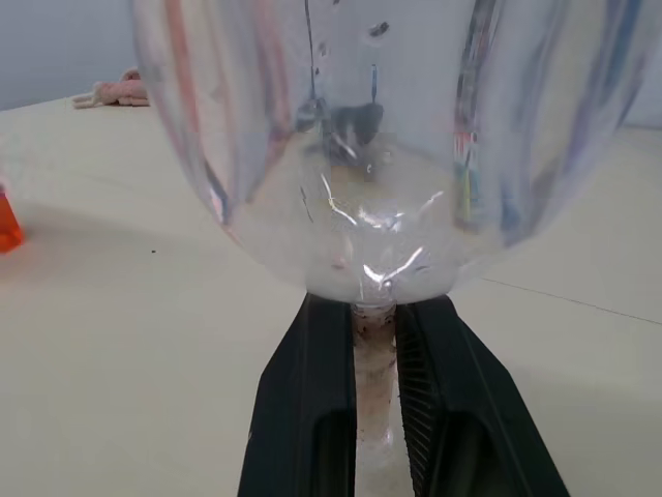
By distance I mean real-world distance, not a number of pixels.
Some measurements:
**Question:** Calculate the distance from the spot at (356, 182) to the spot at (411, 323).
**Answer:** about 2.6 cm

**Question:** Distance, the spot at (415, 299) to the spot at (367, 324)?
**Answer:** about 1.2 cm

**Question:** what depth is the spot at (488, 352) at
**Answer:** about 6.8 cm

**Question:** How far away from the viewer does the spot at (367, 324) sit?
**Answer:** about 7.7 cm

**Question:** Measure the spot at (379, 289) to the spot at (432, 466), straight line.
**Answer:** about 2.9 cm

